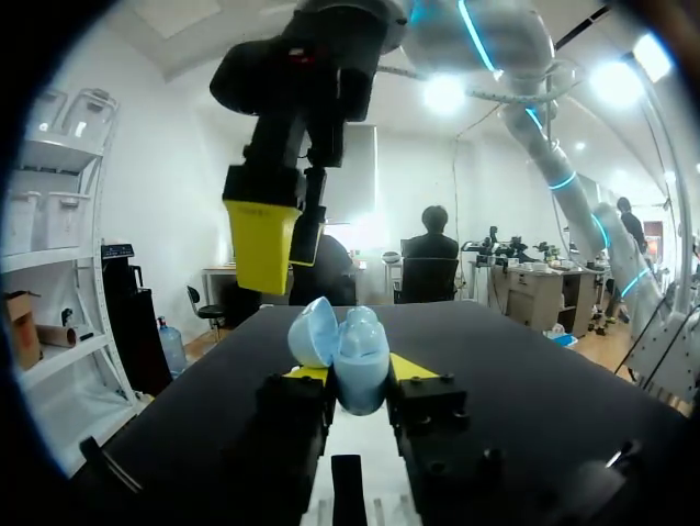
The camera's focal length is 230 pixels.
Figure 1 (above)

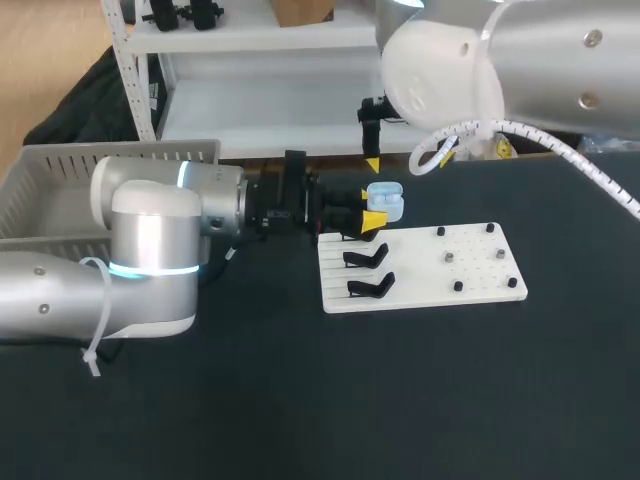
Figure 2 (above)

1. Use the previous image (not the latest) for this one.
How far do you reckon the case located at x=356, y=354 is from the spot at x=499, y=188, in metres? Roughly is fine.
3.3 meters
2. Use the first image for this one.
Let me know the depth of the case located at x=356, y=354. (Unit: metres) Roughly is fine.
0.1 meters
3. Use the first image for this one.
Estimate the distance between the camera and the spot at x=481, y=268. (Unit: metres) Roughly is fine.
2.2 meters
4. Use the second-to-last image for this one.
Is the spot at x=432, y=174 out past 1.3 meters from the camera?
Yes
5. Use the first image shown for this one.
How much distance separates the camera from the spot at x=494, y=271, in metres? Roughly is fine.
1.9 meters
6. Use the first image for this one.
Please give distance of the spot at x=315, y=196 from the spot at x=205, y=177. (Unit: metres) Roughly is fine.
2.6 meters
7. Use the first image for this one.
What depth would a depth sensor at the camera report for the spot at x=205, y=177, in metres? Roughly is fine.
2.0 meters
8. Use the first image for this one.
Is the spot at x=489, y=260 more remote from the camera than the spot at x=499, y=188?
No
